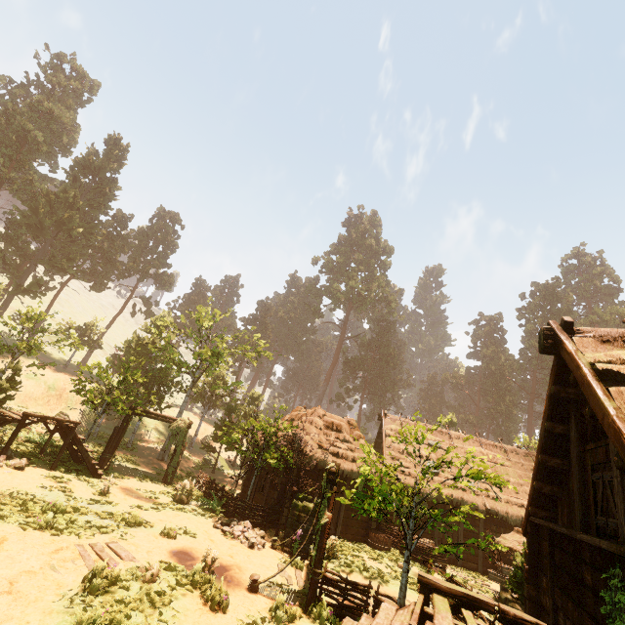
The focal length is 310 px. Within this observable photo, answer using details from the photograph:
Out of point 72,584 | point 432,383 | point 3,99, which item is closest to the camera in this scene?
point 72,584

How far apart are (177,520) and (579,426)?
14007mm

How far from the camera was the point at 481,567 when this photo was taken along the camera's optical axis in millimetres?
17844

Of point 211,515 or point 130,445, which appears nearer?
point 211,515

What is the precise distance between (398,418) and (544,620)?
17.3 m

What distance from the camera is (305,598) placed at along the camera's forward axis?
923cm

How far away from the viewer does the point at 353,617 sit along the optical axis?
8.36 metres

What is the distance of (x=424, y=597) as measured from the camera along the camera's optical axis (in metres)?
5.19

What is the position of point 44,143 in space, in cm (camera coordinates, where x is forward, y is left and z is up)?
(4016, 3445, 2177)

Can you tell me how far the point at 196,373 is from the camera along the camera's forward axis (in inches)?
1113

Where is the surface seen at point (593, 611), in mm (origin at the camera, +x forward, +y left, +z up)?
(5141, -4619, -4924)

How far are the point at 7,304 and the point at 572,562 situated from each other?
53.0 metres

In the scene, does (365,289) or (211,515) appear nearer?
(211,515)

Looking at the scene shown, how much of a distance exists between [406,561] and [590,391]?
5.78 metres

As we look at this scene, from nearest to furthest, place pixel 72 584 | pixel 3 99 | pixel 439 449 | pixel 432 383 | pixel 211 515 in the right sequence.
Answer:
pixel 72 584, pixel 211 515, pixel 439 449, pixel 3 99, pixel 432 383

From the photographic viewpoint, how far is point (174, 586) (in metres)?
7.36

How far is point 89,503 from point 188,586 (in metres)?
6.46

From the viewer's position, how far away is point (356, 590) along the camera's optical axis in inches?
338

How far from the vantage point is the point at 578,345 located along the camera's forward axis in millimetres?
6566

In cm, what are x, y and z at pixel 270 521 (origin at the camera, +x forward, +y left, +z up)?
(1512, 205, -1013)

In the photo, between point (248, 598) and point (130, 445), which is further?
point (130, 445)

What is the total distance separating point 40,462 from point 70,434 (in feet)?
5.22

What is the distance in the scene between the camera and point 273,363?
66062mm
